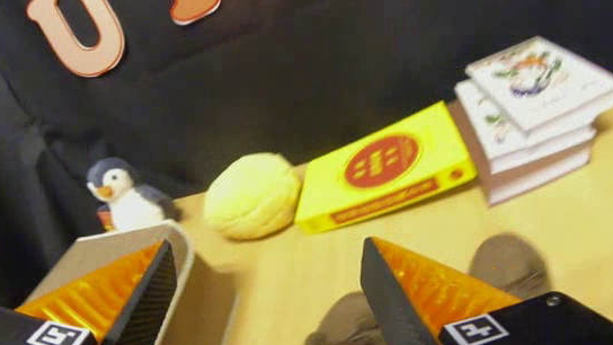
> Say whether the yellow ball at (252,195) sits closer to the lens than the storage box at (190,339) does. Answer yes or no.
No
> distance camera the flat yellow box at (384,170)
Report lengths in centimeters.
53.9 cm
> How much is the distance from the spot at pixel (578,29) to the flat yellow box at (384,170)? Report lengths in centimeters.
59.1 cm
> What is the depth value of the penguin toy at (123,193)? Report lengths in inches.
25.8 in
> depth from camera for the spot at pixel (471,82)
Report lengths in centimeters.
62.1 cm
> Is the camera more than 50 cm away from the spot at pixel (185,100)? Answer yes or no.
Yes
